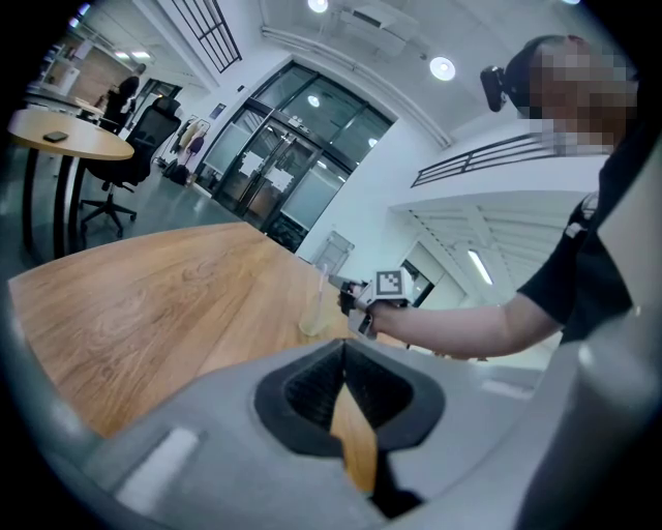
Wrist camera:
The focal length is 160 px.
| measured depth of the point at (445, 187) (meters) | 1.88 |
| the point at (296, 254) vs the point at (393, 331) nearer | point at (393, 331) |
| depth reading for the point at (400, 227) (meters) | 3.51 |
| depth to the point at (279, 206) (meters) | 3.32 |
